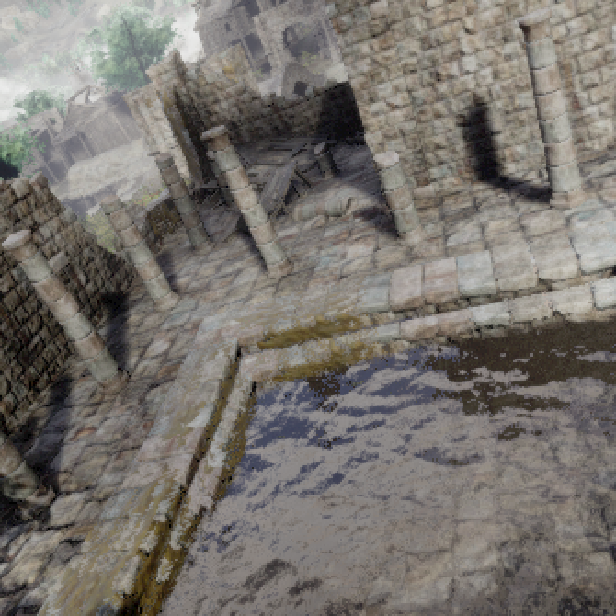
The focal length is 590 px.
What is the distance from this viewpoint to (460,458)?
8.35 metres

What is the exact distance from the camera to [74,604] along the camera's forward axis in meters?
7.87

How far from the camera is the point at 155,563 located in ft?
27.9

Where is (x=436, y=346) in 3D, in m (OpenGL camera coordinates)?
(2.33, -0.71, -10.76)

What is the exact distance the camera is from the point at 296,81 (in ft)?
168

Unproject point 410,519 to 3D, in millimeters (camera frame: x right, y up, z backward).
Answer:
(1348, -2793, -7763)

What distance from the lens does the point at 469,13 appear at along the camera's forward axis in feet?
45.7

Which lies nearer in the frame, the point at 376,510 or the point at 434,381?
the point at 376,510

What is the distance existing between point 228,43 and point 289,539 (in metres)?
72.2

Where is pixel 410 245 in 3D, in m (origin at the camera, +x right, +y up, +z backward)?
(2.42, 1.47, -14.03)

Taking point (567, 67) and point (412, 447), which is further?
point (567, 67)

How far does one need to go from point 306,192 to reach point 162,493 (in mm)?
13164

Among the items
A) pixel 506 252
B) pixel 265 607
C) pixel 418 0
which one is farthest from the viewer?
pixel 418 0

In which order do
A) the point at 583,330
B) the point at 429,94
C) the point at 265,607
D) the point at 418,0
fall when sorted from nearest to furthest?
the point at 265,607 < the point at 583,330 < the point at 418,0 < the point at 429,94

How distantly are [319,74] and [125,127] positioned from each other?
102 ft

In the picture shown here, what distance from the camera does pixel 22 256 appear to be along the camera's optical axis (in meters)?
11.8

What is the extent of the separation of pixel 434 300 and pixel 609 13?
811 centimetres

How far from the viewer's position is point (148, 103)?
36.1 m

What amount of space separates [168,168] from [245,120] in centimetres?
897

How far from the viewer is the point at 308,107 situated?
25.2m

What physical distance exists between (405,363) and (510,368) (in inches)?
73.5

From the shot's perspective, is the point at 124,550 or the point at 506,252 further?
the point at 506,252

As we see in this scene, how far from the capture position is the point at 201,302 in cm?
1578
